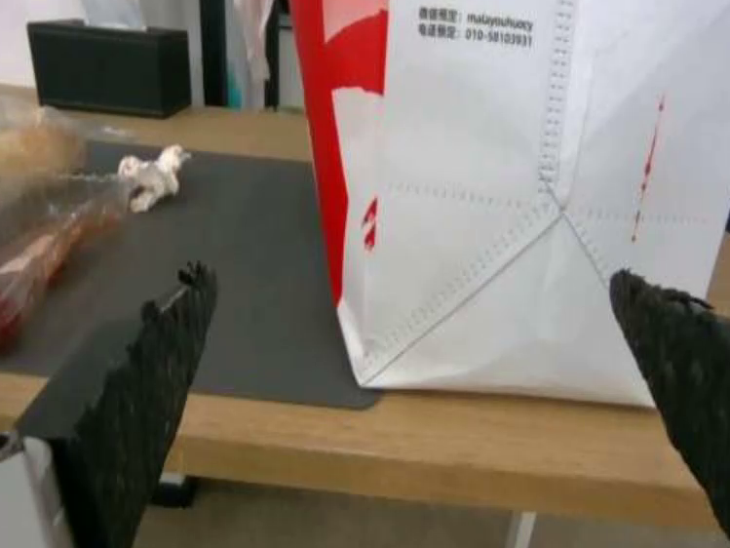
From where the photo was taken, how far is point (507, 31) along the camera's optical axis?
235 millimetres

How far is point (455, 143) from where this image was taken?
0.816ft

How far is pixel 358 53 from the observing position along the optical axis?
0.254 m

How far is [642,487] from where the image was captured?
0.257 metres

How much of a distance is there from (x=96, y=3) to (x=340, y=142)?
27.19 inches

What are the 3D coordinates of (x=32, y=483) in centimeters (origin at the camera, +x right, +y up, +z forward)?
(-4.4, -2.1, 6.3)

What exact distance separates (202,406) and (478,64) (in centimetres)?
20.5

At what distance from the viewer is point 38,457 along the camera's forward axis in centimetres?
6.6

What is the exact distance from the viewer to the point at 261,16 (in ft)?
1.055

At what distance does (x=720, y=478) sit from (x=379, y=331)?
0.666 feet

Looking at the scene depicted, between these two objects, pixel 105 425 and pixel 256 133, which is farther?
pixel 256 133

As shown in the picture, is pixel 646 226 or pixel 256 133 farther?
pixel 256 133

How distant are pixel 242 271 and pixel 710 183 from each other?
1.049 feet

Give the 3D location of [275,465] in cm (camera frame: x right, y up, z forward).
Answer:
(-5.0, -8.0, 26.4)

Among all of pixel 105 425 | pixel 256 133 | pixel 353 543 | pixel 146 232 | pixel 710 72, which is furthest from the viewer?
pixel 353 543

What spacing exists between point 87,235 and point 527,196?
345mm

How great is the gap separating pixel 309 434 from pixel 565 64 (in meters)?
0.199

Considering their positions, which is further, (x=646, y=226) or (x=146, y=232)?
(x=146, y=232)

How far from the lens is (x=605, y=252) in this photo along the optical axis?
0.844 feet

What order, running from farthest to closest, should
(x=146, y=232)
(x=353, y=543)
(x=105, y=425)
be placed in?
(x=353, y=543) > (x=146, y=232) > (x=105, y=425)

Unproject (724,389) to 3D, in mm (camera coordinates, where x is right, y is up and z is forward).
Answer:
(66, -16, 84)

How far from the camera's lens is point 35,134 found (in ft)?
1.512

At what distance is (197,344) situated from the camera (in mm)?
110
